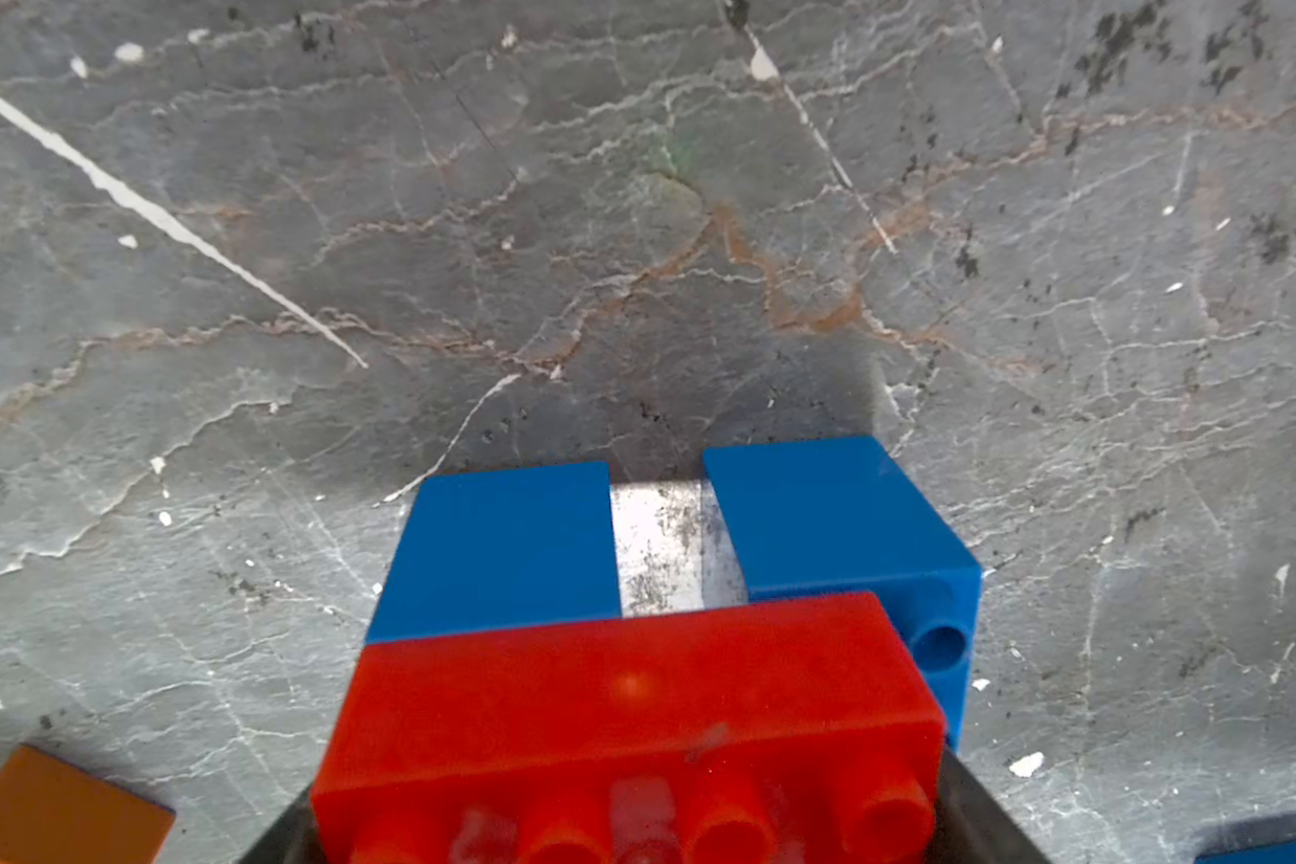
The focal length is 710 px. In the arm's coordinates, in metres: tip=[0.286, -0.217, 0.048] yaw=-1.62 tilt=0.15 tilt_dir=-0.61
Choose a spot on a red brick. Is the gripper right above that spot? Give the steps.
Red brick: pixel (619, 694)
Going straight down, the gripper lands at: (644, 786)
Error right in the picture: about -0.004 m
Error up in the picture: about 0.025 m
Picture right, in the arm's axes = (cos(yaw), sin(yaw)) = (cos(-1.62), sin(-1.62)) = (-0.049, -0.999)
Picture up, in the arm's axes = (-sin(yaw), cos(yaw)) = (0.999, -0.049)
Move = error right * picture right + error up * picture up = -0.004 * (-0.049, -0.999) + 0.025 * (0.999, -0.049) = (0.025, 0.003) m
New position = tip + move = (0.286, -0.217) + (0.025, 0.003) = (0.311, -0.214) m
Length of the move = sqrt(0.025^2 + 0.003^2) = 0.025 m
Lined up (within 0.02 m)? 0.025 >= 0.02, so no
